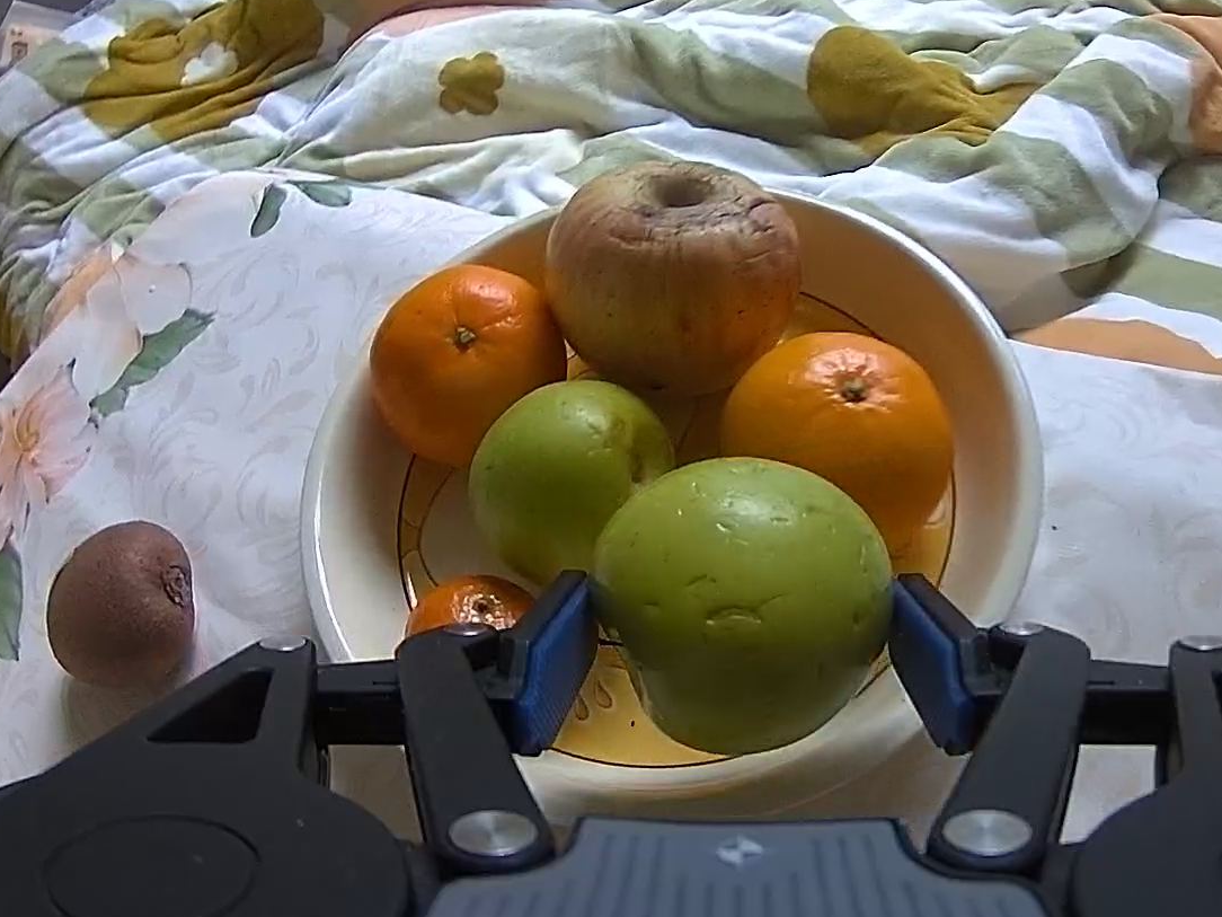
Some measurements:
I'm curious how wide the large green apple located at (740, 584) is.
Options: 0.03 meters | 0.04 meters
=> 0.04 meters
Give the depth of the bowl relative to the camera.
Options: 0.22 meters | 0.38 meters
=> 0.22 meters
